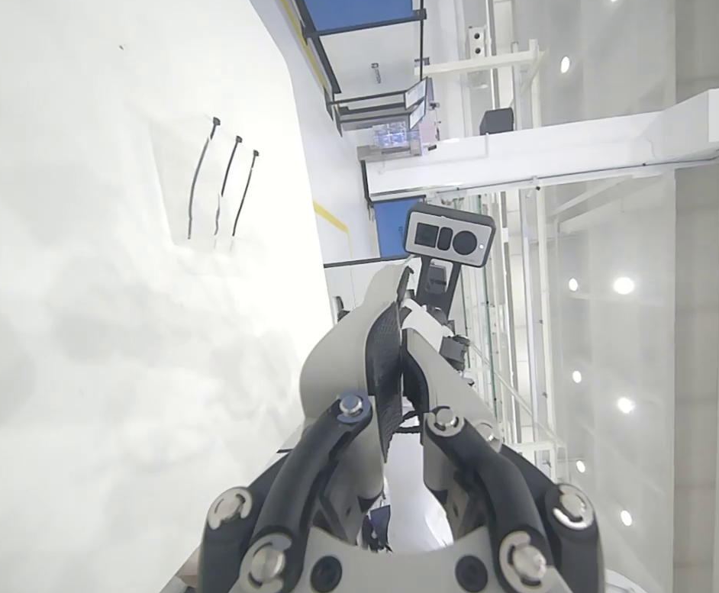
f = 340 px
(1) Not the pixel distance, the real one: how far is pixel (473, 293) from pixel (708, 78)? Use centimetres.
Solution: 292.7 cm
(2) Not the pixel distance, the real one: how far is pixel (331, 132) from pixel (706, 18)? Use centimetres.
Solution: 330.1 cm
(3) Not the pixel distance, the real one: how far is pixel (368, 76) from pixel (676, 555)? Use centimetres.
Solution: 546.6 cm
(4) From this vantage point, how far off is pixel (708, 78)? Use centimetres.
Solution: 269.5 cm.
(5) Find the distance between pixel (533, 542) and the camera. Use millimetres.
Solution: That's 56 mm.
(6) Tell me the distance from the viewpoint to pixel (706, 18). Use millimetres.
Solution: I'd say 2657 mm.
